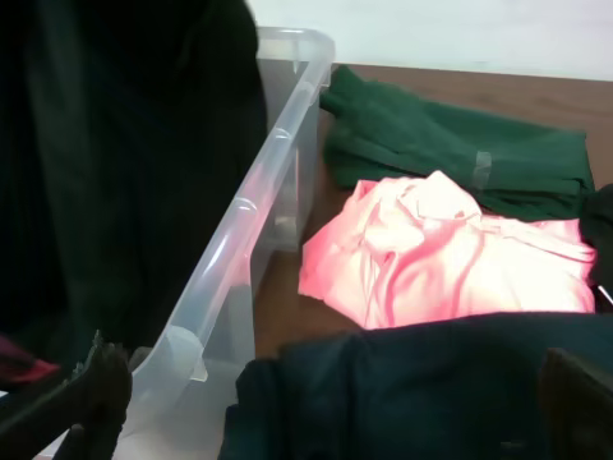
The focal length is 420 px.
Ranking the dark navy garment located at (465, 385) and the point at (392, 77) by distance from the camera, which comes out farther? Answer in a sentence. Given the dark navy garment located at (465, 385) and the point at (392, 77), the farther one from the lens is the point at (392, 77).
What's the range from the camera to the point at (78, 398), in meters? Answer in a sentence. In camera coordinates, the point at (78, 398) has a depth of 0.081 meters.
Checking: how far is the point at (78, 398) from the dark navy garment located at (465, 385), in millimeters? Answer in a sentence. A straight line from the point at (78, 398) to the dark navy garment located at (465, 385) would be 156 millimeters long.
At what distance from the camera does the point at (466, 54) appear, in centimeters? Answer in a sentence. Seen from the camera, the point at (466, 54) lies at a depth of 54.1 centimeters.
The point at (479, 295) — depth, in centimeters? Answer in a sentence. Measured from the camera, the point at (479, 295) is 24.0 centimeters away.
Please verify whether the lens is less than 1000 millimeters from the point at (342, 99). Yes.
